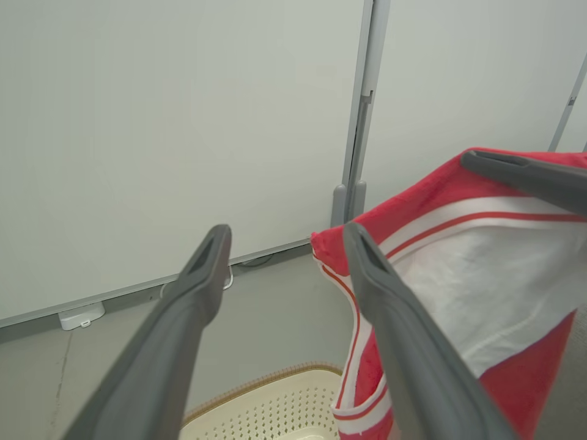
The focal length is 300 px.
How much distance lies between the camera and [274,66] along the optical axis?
639 mm

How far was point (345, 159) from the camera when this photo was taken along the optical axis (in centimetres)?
84.9

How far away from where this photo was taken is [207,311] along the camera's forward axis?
0.274 feet

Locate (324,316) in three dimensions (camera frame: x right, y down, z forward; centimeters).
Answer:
(8.1, 24.6, 76.5)

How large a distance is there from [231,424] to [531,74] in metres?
1.417

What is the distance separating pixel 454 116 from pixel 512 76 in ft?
0.936

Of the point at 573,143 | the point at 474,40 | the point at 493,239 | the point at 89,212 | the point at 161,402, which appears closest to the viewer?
the point at 161,402

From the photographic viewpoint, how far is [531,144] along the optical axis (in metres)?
1.259

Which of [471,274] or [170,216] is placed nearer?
[471,274]

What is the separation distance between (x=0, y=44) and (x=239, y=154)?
1.435 ft

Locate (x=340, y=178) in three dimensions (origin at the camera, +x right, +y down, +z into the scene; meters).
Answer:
(0.140, -0.124, 0.873)

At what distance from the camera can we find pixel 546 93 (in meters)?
1.145

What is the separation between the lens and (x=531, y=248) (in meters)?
0.149

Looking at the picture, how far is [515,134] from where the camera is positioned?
117.7 cm

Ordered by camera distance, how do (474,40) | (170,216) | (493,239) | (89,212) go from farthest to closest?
(474,40)
(170,216)
(89,212)
(493,239)

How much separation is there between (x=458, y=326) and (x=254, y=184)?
63.2 cm

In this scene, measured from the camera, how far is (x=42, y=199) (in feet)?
1.819

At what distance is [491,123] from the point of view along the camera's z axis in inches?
42.21

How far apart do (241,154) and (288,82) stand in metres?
0.197

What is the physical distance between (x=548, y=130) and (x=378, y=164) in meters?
0.977

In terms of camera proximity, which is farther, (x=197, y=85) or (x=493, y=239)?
(x=197, y=85)

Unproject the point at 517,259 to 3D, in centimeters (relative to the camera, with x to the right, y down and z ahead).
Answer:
(11.8, 2.1, 15.3)

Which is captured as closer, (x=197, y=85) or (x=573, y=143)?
(x=197, y=85)
